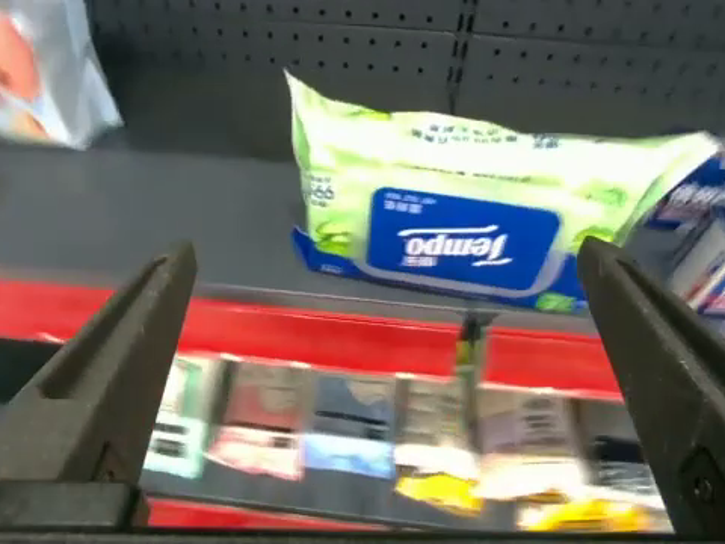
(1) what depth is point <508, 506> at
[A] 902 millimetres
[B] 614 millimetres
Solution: B
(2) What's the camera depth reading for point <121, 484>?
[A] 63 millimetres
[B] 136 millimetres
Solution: A
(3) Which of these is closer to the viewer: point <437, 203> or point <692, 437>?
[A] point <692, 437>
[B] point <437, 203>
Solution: A
